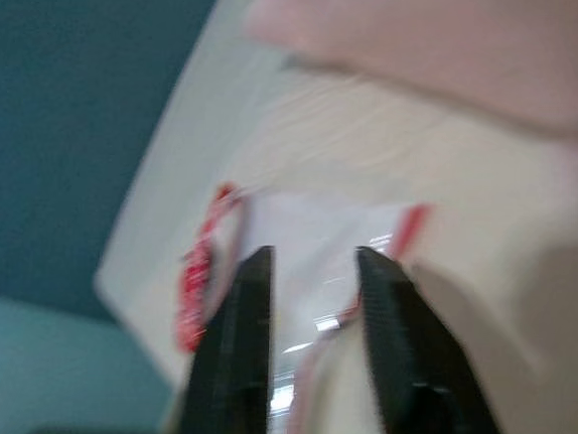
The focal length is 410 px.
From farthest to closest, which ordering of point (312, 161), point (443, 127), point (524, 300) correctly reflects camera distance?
point (312, 161)
point (443, 127)
point (524, 300)

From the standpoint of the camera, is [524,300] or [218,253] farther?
[218,253]

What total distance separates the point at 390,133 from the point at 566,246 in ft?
0.31

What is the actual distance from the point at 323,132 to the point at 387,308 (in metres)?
0.17

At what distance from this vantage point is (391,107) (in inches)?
7.75

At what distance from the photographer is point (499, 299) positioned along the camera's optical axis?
11.8 cm

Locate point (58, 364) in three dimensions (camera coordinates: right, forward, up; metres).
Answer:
(-0.491, 0.862, -0.313)

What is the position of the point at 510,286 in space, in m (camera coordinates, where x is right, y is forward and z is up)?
(0.063, 0.117, -0.020)

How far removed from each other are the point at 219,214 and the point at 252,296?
228 mm

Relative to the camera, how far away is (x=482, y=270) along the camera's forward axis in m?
0.12

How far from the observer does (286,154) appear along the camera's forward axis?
10.54 inches

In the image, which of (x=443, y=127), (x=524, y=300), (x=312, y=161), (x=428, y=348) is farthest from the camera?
(x=312, y=161)

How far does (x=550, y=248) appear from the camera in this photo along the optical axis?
114 millimetres

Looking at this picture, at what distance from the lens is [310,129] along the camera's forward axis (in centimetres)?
25.6

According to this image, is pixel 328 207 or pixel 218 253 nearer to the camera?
pixel 328 207

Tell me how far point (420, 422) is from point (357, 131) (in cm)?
16.3

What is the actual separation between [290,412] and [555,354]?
0.09 meters

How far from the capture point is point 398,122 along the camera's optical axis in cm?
18.8

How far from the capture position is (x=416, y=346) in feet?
0.24

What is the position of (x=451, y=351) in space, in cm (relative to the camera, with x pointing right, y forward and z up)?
(3.0, 7.6, -2.5)

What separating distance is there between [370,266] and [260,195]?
0.595 feet

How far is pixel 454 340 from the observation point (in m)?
0.08

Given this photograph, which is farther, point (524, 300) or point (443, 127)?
point (443, 127)
